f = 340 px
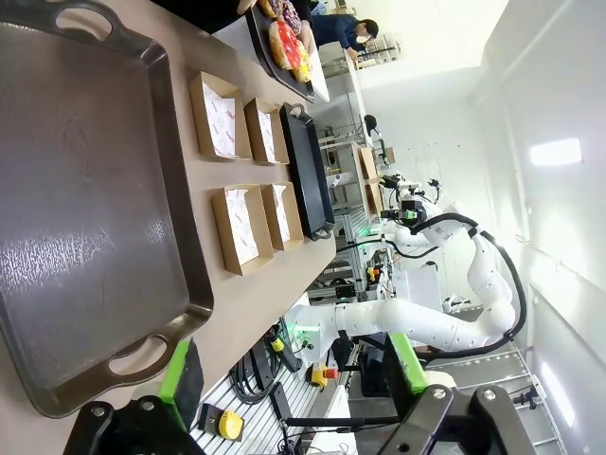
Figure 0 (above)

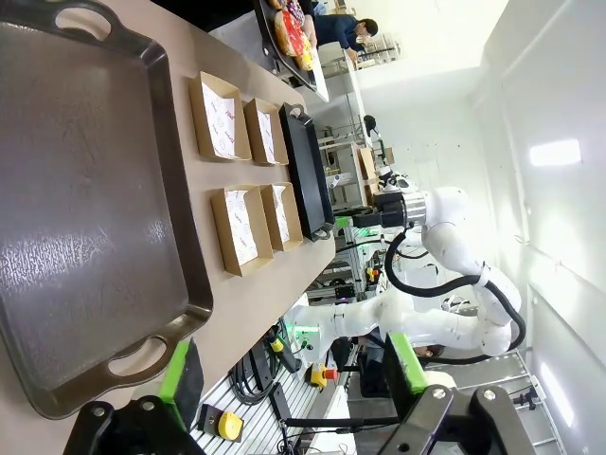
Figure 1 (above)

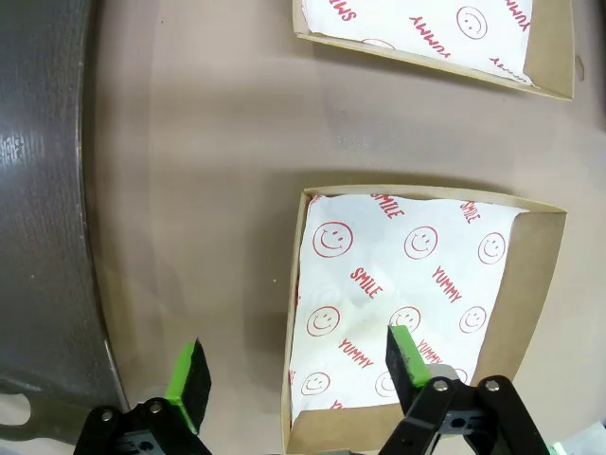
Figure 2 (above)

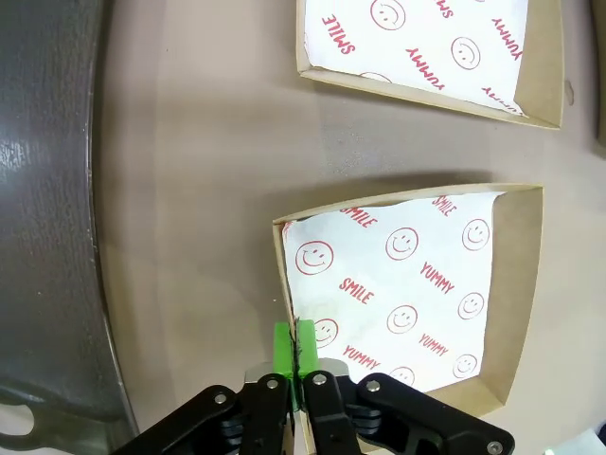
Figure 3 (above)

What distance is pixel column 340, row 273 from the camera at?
I'd estimate 0.16 m.

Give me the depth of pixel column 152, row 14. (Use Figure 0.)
Roughly 0.42 m.

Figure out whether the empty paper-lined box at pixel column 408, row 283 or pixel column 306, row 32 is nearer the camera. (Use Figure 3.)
Pixel column 306, row 32 is closer to the camera.

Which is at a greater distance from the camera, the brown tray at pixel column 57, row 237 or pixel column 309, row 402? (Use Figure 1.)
Pixel column 309, row 402.

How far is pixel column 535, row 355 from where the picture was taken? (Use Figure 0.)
It's about 3.31 m away.

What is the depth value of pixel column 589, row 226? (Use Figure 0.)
Close to 2.11 m.

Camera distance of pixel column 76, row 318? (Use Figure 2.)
0.16 m or so.

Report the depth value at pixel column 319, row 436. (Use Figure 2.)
The depth is 0.17 m.

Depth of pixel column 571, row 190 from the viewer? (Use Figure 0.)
The depth is 2.33 m.

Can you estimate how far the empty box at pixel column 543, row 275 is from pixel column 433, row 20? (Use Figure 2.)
Straight line: 0.14 m.

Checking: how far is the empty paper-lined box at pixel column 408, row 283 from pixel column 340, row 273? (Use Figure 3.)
Approximately 0.04 m.

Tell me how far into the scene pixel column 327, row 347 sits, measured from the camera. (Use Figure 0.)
It's 1.12 m away.

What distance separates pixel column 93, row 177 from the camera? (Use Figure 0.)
Roughly 0.31 m.

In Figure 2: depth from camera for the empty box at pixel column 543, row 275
I'd estimate 0.15 m.

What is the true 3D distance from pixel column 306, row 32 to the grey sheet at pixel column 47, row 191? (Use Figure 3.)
approx 0.15 m

